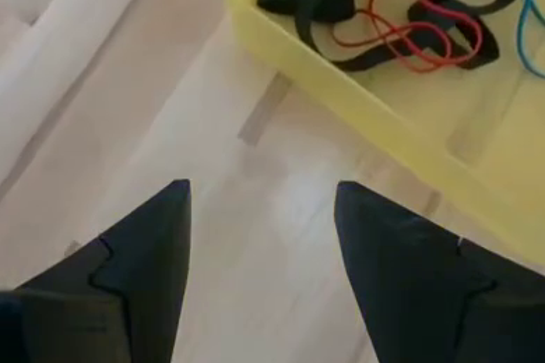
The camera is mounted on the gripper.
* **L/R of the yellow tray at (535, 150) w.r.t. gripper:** Right
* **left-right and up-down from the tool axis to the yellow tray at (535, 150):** 0.178 m right and 0.053 m down
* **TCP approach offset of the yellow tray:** 0.153 m
